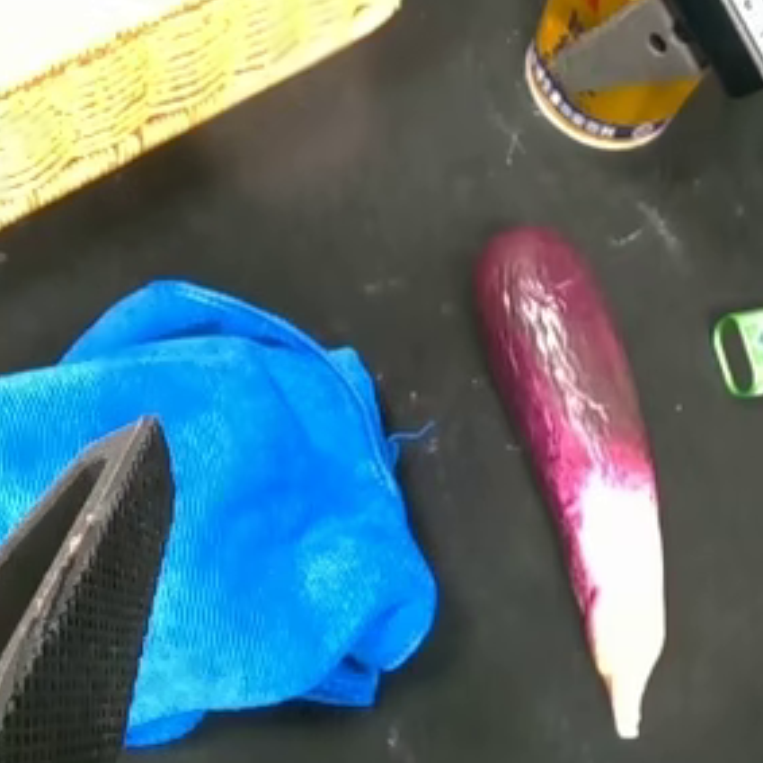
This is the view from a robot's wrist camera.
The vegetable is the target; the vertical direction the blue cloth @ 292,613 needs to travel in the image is up.
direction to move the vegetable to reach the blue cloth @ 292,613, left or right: left
